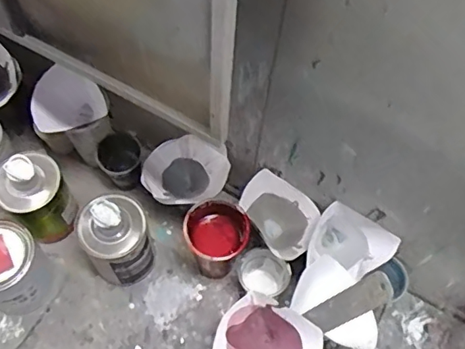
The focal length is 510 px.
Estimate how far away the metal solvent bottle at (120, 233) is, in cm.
76.4
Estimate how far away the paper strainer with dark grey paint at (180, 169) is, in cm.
79.1
